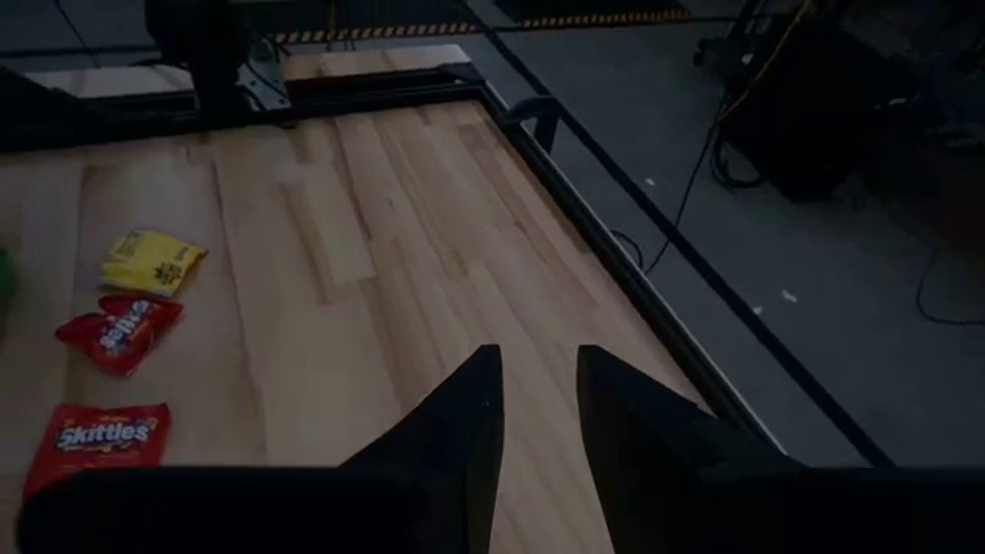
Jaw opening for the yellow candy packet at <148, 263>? Around 7.5 centimeters across.
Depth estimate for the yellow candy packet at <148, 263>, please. It's 48.0 centimeters away.
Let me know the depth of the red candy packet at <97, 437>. The red candy packet at <97, 437> sits about 37.6 centimeters away.
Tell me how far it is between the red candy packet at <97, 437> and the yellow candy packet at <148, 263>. Roughly 17.4 centimeters.
